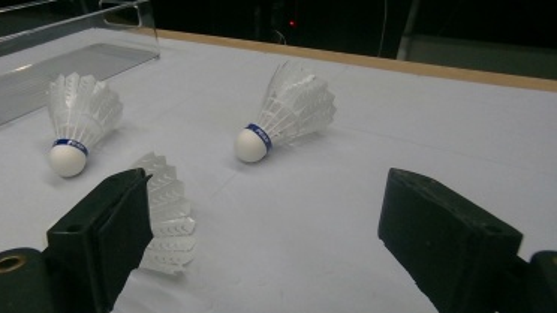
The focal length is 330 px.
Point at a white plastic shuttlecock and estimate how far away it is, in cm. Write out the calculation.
Pixel: (84, 105)
Opposite edges: (53, 125), (114, 125)
Size in the image = 114 − 53 = 61 px
Physical size ≈ 4.8 cm
Depth = focal length × physical size ÷ size in the image = 330 × 4.8 ÷ 61 = 26.0 cm
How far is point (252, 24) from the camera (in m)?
1.648
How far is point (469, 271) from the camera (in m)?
0.067
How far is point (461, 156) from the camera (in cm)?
23.9
